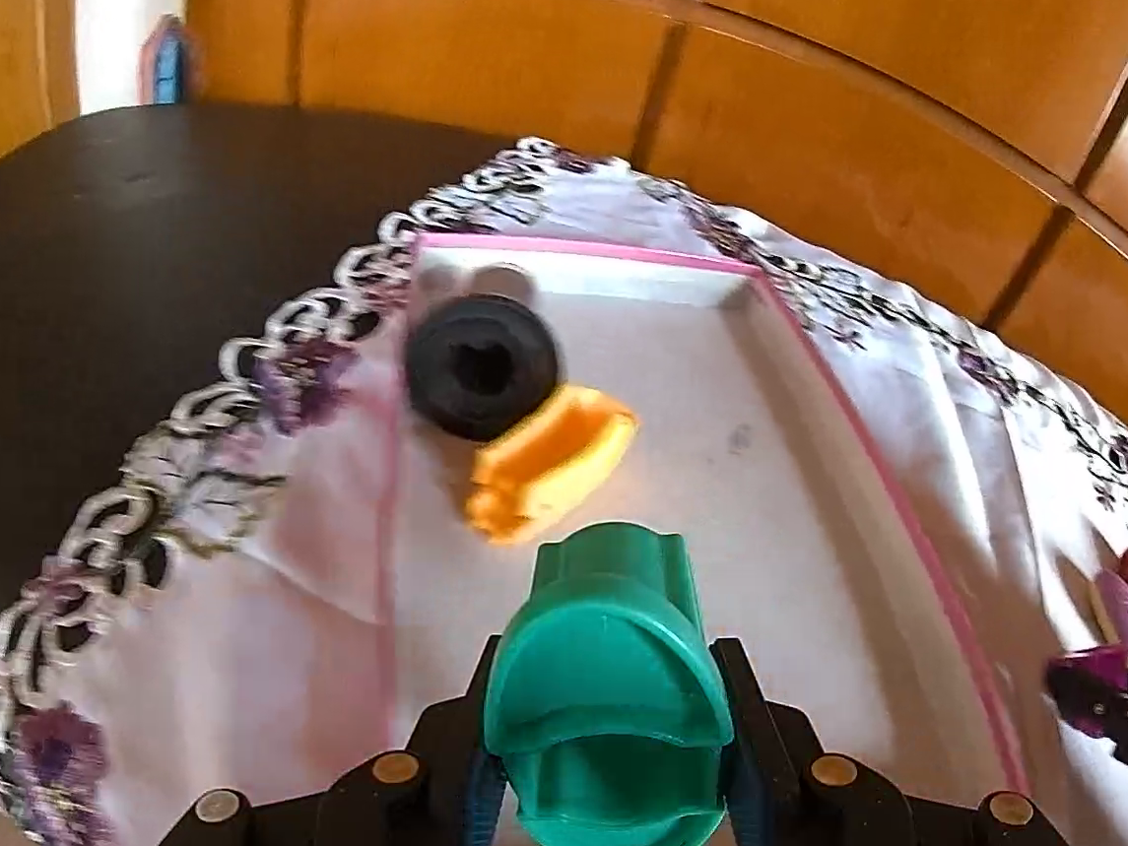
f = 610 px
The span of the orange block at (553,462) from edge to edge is 1.4 inches.
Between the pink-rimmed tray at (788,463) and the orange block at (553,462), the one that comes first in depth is the orange block.
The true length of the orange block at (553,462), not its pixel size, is 2.7 inches.
